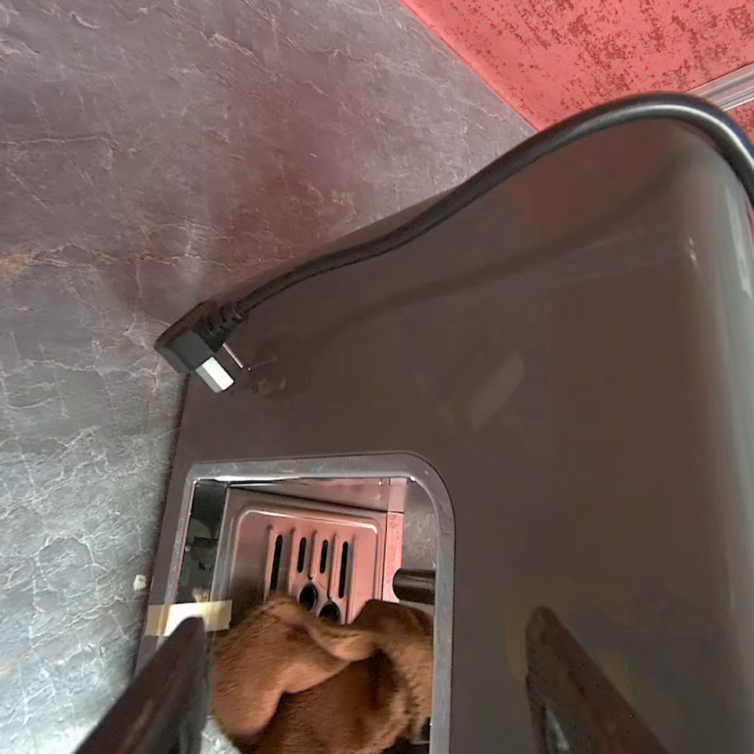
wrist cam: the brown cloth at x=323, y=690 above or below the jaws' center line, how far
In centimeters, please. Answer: 16.9 centimetres down in the tool frame.
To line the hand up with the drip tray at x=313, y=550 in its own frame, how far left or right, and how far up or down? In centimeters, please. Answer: Go 3.2 centimetres to the left and 15.9 centimetres down.
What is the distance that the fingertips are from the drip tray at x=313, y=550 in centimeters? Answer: 23.3 centimetres, roughly.
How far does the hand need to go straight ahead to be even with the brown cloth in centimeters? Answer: 9.4 centimetres.
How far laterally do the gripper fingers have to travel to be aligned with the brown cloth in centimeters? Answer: From here, 2.1 centimetres to the left.
